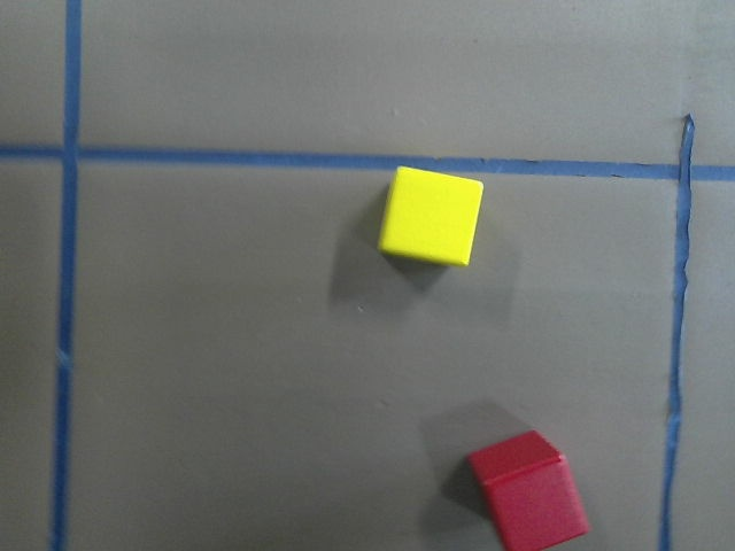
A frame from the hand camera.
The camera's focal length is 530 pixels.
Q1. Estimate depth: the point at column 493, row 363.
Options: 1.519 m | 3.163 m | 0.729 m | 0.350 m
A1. 0.350 m

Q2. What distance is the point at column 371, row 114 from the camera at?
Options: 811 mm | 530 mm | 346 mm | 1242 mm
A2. 346 mm

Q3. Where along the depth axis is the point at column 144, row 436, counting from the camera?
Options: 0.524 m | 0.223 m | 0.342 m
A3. 0.342 m

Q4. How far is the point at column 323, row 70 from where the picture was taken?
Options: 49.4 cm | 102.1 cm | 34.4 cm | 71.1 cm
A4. 34.4 cm

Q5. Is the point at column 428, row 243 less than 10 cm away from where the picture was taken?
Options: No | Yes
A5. No

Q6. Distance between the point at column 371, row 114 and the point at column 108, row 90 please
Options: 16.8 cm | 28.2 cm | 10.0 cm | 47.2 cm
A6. 16.8 cm

